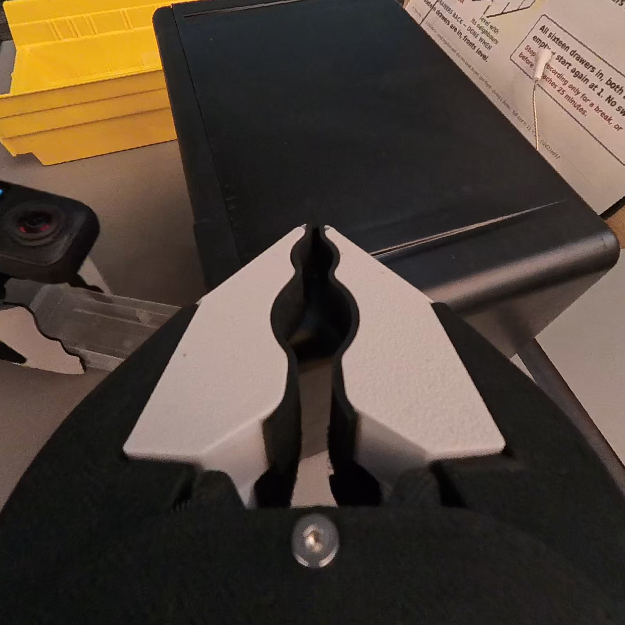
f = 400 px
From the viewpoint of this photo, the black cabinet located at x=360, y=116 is 19 cm away.
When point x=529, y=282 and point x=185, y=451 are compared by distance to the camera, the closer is point x=185, y=451.
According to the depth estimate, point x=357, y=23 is 23 cm from the camera.
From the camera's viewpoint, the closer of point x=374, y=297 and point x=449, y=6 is point x=374, y=297.
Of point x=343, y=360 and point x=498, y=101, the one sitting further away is point x=498, y=101.
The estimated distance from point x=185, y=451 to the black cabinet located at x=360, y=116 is 18 cm.
